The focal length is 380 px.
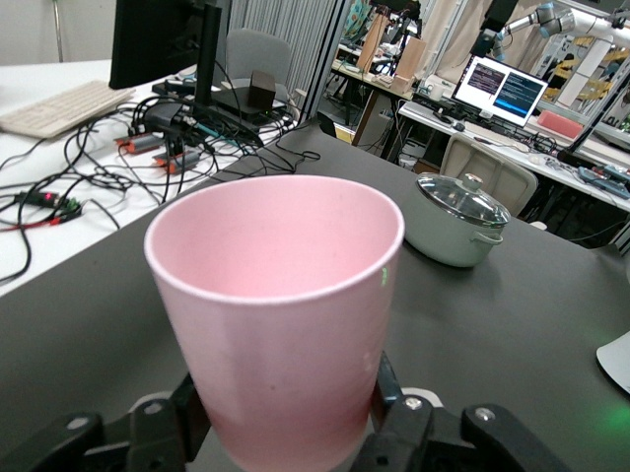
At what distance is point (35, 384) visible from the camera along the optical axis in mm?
419

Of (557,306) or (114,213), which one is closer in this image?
(114,213)

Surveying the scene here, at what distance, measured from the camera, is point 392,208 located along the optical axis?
0.369 feet

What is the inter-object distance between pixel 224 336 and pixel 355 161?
1262 mm

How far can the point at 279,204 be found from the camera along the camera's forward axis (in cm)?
14.1

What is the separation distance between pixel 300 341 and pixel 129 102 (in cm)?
124.2

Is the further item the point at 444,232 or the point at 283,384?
the point at 444,232

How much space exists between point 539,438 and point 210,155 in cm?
90.4

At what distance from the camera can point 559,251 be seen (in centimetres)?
121.7

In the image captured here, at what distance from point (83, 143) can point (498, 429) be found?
97.5cm

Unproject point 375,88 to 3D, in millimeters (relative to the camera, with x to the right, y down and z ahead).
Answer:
(424, -1042, 2694)

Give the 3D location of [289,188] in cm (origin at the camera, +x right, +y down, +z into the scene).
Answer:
(-0.9, -1.7, 13.9)

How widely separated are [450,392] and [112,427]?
583 mm

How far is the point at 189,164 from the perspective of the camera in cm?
90.9

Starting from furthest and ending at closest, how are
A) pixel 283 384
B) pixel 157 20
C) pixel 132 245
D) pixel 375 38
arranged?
pixel 375 38, pixel 157 20, pixel 132 245, pixel 283 384

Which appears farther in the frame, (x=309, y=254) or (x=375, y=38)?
(x=375, y=38)

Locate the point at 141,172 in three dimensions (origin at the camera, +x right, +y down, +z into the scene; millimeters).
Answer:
(-377, -137, 831)

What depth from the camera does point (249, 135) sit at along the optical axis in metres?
1.107

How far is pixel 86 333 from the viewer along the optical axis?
1.595 feet

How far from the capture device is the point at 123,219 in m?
0.693

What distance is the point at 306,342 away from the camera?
0.085 meters

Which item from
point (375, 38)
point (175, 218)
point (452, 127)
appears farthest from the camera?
point (375, 38)
